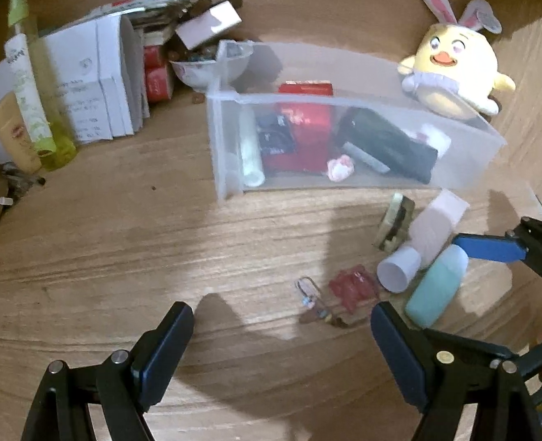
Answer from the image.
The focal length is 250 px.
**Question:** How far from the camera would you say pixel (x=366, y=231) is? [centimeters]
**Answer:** 16.6 cm.

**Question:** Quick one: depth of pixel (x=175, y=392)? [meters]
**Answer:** About 0.096 m from the camera.

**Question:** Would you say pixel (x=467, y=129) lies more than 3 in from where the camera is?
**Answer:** Yes

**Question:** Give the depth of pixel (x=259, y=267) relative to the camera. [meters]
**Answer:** That's 0.144 m.

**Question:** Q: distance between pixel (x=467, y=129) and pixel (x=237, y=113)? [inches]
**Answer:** It's about 6.7 in.

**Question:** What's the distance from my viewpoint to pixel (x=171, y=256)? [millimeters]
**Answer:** Close to 144 mm.

